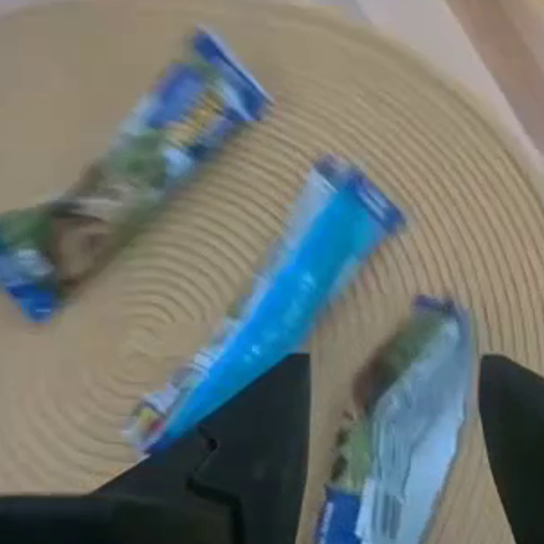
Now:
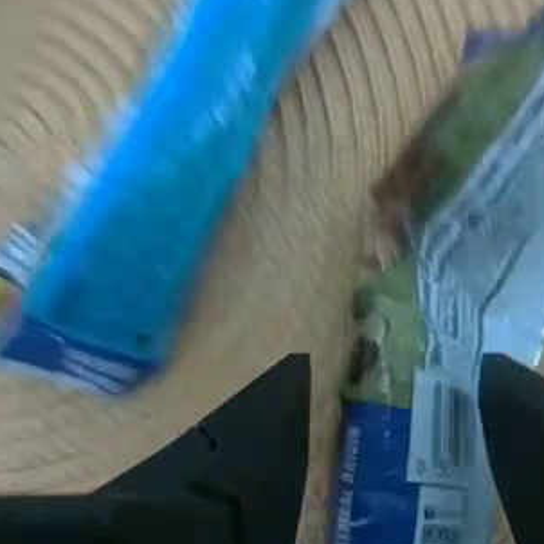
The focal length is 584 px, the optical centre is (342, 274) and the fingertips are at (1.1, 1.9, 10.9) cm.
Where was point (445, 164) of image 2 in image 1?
[392, 368]
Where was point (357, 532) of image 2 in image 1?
out of view
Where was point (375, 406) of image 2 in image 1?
[343, 492]
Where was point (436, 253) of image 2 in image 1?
[385, 415]
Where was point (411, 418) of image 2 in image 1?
[361, 502]
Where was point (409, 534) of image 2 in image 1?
out of view
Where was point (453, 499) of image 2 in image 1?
out of view
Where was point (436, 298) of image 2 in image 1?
[383, 441]
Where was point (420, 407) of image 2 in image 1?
[367, 498]
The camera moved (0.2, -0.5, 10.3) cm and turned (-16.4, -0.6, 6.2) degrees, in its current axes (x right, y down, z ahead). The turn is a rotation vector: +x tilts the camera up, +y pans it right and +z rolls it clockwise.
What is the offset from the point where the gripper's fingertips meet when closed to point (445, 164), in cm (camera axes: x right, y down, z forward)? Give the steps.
Same point in image 1: (392, 368)
Lens distortion: small
With the camera's turn undone = (392, 368) rotated by (16.4, 0.6, -6.2) degrees = (399, 194)
Parallax in x = 399 - 445 = -46 px
Pixels from centre = 399 - 342 = 57 px
Depth = (focal length * move right - pixels from centre * move ahead) / parallax = (584 * 0.2 - 57 * 10.3) / (-46) = (116.8 - 587.1) / (-46) = -470.3 / (-46) = 10.2 cm
Right of the camera = (x - centre x) * depth / focal length = (445 - 342) * 10.2 / 584 = 1.8 cm
Down from the camera = (y - centre y) * depth / focal length = (164 - 274) * 10.2 / 584 = -1.9 cm
From the fingertips = (right, down, depth) - fingertips = (1.8, -1.9, 10.2) - (1.1, 1.9, 10.9) = (0.7, -3.8, -0.7) cm
Between the fingers? no
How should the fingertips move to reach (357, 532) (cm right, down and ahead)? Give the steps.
Same point in image 1: out of view, so can't triangulate
Estimated depth ~ 10.1 cm
Right of the camera = (x - centre x) * depth / focal length = (357 - 342) * 10.1 / 584 = 0.3 cm
Down from the camera = (y - centre y) * depth / focal length = (532 - 274) * 10.1 / 584 = 4.5 cm
From the fingertips = (right, down, depth) - fingertips = (0.3, 4.5, 10.1) - (1.1, 1.9, 10.9) = (-0.8, 2.6, -0.8) cm
Between the fingers? no
